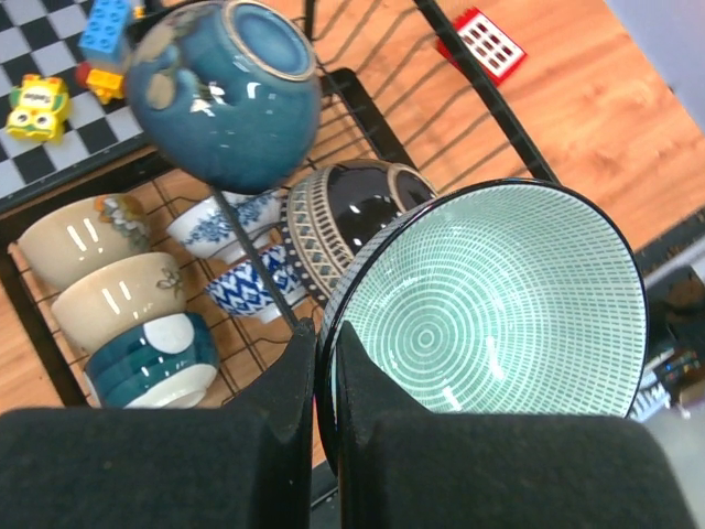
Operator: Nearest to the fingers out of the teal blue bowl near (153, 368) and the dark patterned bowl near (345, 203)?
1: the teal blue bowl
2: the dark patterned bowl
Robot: 2: the dark patterned bowl
